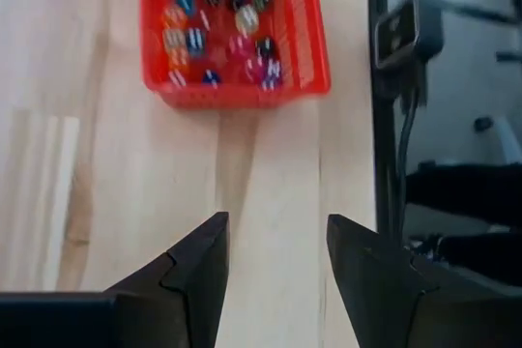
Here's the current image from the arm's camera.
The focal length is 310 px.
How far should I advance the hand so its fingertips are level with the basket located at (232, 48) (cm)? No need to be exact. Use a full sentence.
The remaining forward travel before the fingers are even with the basket is 16cm.
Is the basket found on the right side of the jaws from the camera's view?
No
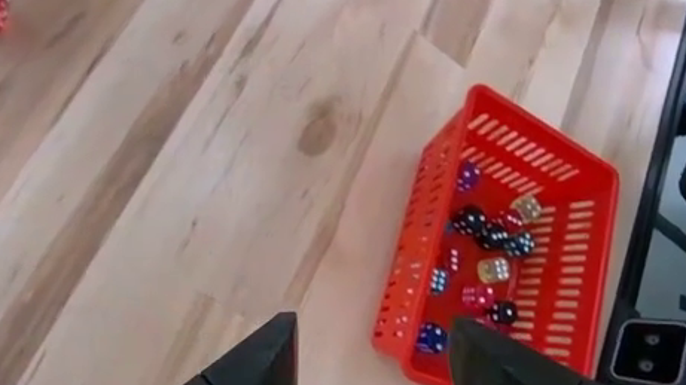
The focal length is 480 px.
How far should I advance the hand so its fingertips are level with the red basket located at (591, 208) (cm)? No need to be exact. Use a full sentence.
The remaining forward travel before the fingers are even with the red basket is 18cm.
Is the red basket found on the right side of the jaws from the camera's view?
Yes
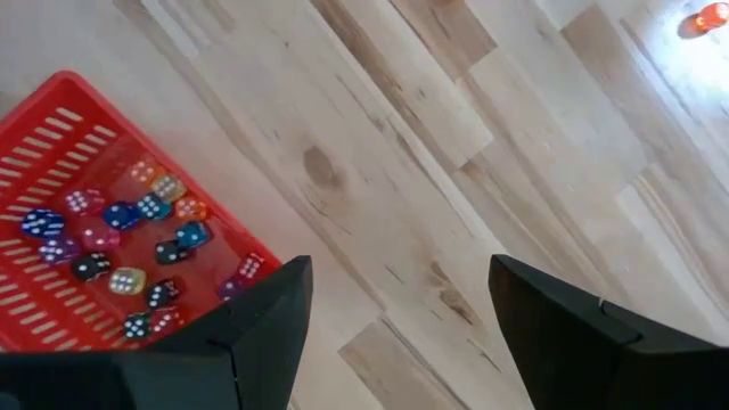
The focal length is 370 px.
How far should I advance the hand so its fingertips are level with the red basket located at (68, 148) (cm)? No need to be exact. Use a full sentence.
The remaining forward travel before the fingers are even with the red basket located at (68, 148) is 11cm.
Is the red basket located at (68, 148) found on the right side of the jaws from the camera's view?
No
